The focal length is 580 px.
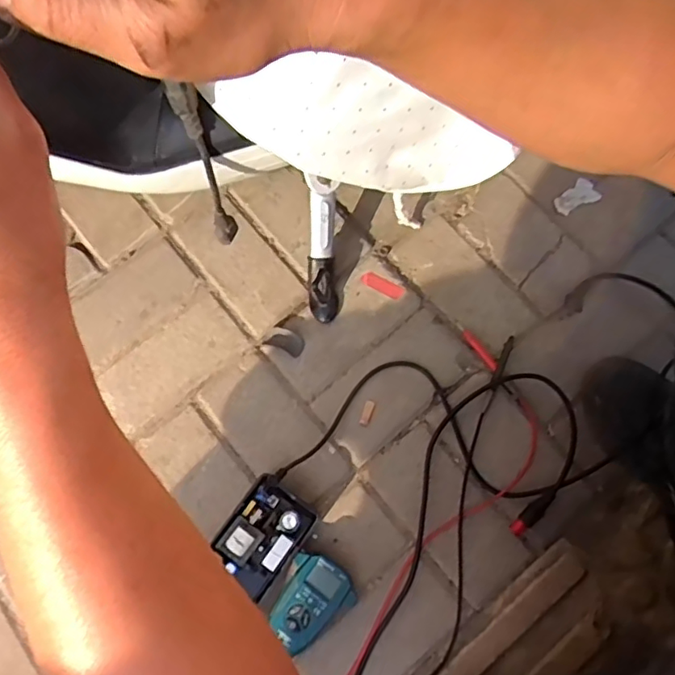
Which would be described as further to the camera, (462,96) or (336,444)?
(336,444)

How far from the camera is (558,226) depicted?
73.2 cm

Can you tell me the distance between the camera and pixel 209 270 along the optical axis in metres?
0.760

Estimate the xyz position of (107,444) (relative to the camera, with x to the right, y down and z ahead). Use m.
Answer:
(-0.085, 0.039, 0.215)

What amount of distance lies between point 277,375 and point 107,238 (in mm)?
296

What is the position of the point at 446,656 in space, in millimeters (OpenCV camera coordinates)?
(118, 346, 632)

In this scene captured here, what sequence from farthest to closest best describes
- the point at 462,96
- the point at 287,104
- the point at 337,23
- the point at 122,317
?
the point at 122,317 → the point at 287,104 → the point at 462,96 → the point at 337,23

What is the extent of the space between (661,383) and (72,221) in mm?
758

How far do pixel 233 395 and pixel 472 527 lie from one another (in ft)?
1.048

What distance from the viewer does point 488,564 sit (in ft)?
2.131

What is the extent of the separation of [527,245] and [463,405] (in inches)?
8.82

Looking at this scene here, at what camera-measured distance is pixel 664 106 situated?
274 millimetres

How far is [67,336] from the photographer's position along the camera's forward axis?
0.199m

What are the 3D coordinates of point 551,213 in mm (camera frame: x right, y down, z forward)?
(266, -154, 726)

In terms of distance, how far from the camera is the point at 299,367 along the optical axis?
0.710 meters

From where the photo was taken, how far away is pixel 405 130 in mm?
526

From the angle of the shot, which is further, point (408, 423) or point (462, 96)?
point (408, 423)

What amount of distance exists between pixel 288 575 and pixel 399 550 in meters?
0.127

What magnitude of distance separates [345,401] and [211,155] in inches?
12.65

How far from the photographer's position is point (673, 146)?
0.947 feet

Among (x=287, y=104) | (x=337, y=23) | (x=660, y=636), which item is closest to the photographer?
(x=337, y=23)

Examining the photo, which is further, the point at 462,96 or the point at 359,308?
the point at 359,308

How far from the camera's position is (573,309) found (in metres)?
0.702
